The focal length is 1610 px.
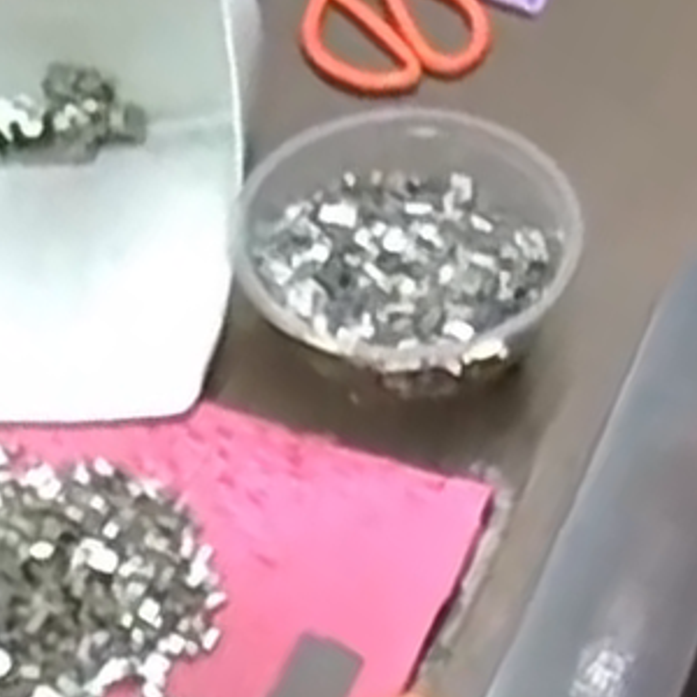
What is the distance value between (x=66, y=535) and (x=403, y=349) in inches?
4.38

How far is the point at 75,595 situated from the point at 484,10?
0.314 meters

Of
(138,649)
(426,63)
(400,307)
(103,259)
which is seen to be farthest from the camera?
(426,63)

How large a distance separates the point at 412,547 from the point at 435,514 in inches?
0.53

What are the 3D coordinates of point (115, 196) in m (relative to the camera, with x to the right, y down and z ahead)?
(-0.083, -0.054, 0.578)

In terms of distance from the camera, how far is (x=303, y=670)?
0.440m

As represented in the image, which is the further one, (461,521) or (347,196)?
(347,196)

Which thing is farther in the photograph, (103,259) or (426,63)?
(426,63)

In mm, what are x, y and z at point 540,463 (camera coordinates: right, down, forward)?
(59, 36, 495)

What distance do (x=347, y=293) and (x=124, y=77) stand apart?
16.0 cm

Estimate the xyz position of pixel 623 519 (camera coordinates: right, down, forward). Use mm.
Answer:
(82, 51, 475)

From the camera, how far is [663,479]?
48.3 centimetres

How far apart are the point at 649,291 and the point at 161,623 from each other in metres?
0.210

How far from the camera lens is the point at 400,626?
0.449 m

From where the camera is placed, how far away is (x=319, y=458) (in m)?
0.488

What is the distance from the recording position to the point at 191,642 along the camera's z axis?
0.445m

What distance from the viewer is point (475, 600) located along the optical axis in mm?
464

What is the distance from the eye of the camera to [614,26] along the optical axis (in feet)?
2.104

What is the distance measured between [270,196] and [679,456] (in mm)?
155

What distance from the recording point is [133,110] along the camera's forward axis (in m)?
0.602

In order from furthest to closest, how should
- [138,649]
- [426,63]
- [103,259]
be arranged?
[426,63]
[103,259]
[138,649]

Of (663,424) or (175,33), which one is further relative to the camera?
(175,33)

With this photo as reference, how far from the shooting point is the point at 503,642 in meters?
0.462
